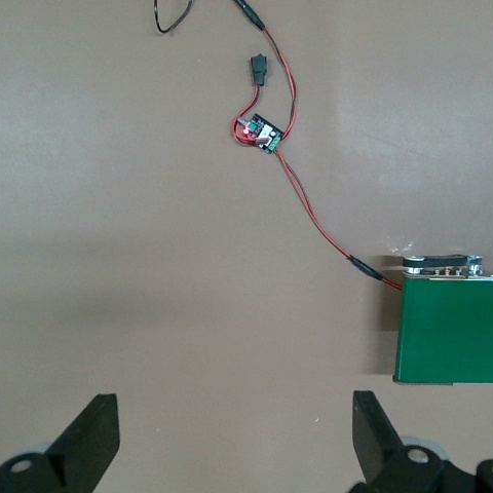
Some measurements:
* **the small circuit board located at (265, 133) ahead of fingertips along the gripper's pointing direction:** 40.3 cm
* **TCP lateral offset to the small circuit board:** 1.3 cm to the right
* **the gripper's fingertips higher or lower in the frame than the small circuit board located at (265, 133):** lower
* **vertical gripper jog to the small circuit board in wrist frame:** 19.0 cm up
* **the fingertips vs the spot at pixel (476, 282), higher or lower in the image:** lower
